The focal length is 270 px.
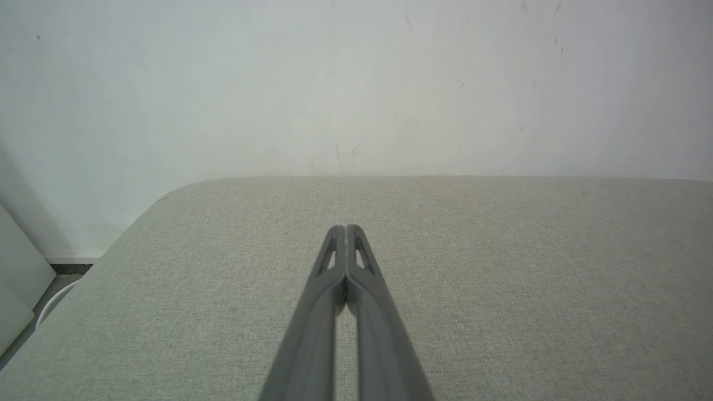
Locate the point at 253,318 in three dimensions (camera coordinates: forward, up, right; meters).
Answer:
(0.219, -0.102, -0.081)

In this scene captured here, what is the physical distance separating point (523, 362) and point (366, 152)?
465mm

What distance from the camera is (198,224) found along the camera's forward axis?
337 mm

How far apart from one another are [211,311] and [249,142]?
0.412 metres

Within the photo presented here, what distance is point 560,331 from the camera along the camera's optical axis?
0.671ft

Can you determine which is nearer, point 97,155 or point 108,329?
point 108,329

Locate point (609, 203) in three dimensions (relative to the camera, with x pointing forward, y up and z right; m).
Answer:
(0.354, -0.014, 0.340)

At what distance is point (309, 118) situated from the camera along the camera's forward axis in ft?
1.802

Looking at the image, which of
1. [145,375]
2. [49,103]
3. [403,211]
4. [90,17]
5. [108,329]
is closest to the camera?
[145,375]

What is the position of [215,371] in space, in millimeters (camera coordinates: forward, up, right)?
(187, -125, -97)

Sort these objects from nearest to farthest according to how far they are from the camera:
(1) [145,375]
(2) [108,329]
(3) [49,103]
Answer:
(1) [145,375] → (2) [108,329] → (3) [49,103]

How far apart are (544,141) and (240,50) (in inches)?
25.34

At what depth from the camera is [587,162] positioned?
0.628 m

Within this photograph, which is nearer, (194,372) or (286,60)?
(194,372)

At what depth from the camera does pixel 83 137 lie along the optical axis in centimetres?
54.3

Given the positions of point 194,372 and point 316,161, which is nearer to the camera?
point 194,372

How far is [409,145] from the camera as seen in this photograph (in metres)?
0.587

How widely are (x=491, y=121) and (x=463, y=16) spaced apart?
0.210 meters

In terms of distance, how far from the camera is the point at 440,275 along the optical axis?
0.253 metres

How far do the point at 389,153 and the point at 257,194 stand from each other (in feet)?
1.010

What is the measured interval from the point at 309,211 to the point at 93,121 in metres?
0.523

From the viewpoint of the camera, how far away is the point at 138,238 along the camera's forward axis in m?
0.325

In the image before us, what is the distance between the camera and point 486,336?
204 mm
